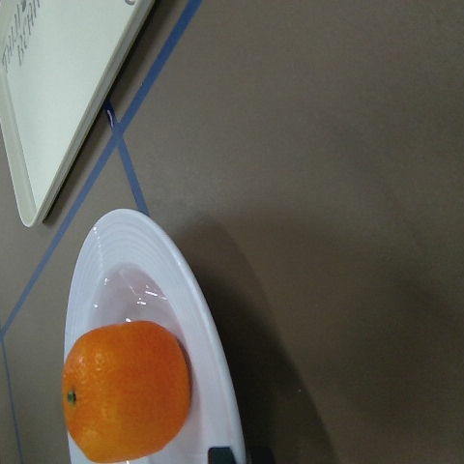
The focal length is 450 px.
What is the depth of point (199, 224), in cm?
24.5
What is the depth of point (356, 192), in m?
0.17
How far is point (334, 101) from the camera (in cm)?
17.5
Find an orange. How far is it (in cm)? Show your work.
Location: (126, 372)
Opposite edges: (63, 402), (189, 380)
Size in the image = sqrt((189 - 63)^2 + (402 - 380)^2) = 128 px
Real size: about 5.9 cm
Depth = focal length * real size / size in the image = 450 * 5.9 / 128 = 20.7 cm
